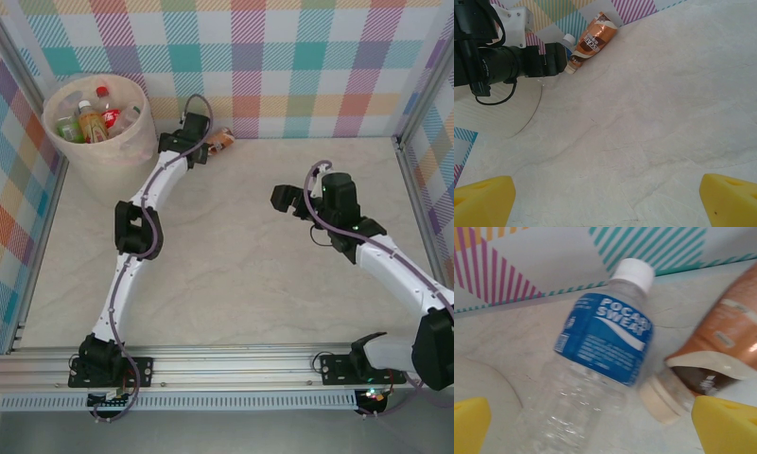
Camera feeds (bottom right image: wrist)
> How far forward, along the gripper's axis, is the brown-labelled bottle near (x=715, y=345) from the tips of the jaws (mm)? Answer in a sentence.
The approach depth from the fingertips to the brown-labelled bottle near (x=715, y=345) is about 33 mm.
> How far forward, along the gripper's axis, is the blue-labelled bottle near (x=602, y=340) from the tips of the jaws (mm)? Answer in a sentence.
The approach depth from the fingertips to the blue-labelled bottle near (x=602, y=340) is about 40 mm.
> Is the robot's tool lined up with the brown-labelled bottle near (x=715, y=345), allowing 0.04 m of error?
no
